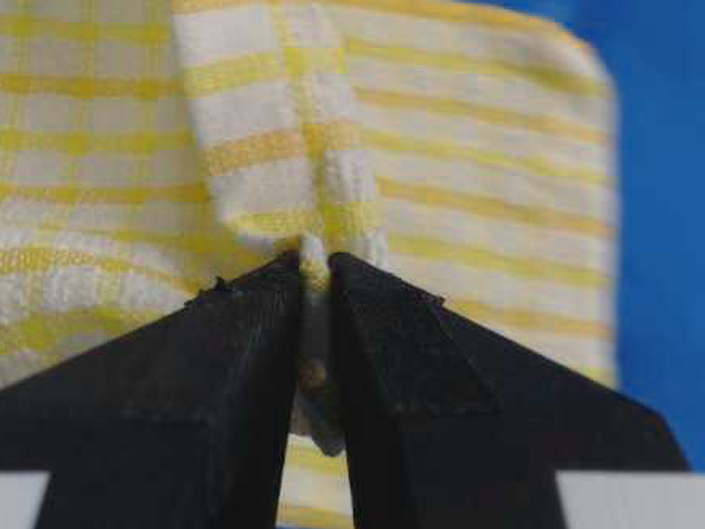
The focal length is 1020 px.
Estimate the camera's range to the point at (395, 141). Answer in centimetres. The point at (395, 141) sits about 24.9 centimetres away.
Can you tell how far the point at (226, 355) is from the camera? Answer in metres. The camera is 0.102 metres from the point at (226, 355).
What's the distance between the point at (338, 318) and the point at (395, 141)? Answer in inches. Estimated: 4.7 inches.
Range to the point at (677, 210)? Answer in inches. Roughly 10.4 inches.
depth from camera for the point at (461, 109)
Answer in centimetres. 25.5 centimetres from the camera.
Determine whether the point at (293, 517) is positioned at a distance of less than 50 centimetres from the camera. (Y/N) Y.
